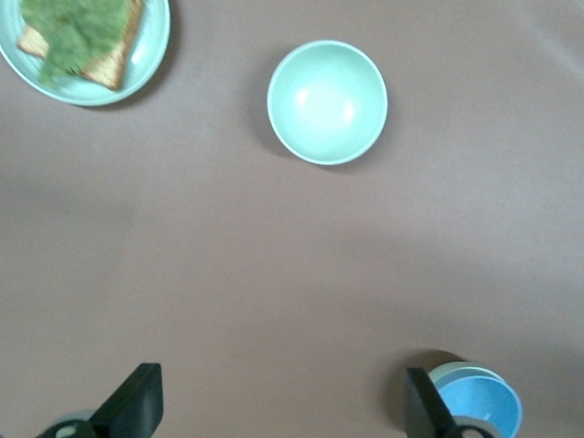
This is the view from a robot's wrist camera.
1. What's the distance from my viewpoint to point (179, 415) (m)? Digits only.
0.574
2. What's the distance from my viewpoint to point (101, 362) (m)? Digits only.
0.562
3. What's the distance from my viewpoint to point (167, 91) (m)? Digits only.
0.516
